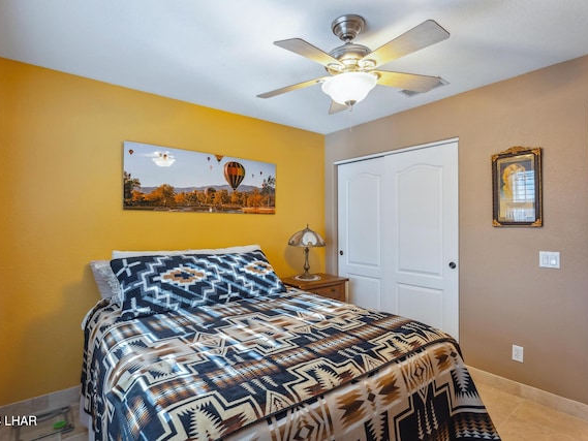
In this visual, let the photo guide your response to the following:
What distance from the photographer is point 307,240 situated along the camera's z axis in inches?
128

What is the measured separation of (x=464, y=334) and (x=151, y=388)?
8.23ft

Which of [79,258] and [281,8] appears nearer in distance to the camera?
[281,8]

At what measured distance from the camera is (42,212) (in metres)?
2.22

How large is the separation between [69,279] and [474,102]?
133 inches

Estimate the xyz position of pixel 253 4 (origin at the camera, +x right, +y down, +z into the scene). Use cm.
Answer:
(-20, -107, 160)

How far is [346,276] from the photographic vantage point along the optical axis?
3.70 m

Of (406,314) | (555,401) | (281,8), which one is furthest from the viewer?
(406,314)

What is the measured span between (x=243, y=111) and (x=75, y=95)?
1.33m

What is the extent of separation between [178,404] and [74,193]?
6.46 feet

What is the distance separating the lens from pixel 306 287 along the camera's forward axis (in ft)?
9.94

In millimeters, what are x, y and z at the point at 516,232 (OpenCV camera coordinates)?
(1653, 92, 2405)

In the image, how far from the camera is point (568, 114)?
216cm

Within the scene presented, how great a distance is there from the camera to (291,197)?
3594 mm

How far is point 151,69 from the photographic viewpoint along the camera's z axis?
2.25m

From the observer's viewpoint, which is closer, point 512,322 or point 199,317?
point 199,317

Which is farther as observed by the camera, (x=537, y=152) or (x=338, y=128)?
(x=338, y=128)

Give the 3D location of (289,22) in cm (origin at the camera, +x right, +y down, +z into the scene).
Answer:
(-2, -106, 173)

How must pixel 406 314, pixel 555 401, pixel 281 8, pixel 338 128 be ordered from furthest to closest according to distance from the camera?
1. pixel 338 128
2. pixel 406 314
3. pixel 555 401
4. pixel 281 8

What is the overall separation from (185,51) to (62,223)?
1.47m

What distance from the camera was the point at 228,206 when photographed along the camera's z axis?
3.08 m

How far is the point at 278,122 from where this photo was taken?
3437 millimetres

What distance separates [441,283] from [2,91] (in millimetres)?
3563
